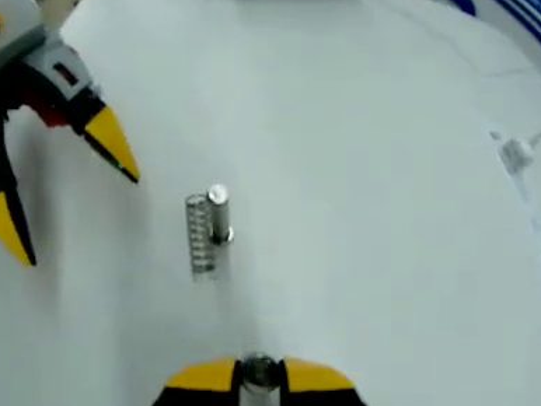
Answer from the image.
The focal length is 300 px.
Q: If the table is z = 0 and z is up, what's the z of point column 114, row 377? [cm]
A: 0 centimeters.
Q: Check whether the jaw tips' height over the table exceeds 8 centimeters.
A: No.
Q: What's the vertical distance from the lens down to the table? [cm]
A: 19 centimeters.
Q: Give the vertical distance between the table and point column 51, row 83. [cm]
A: 9 centimeters.
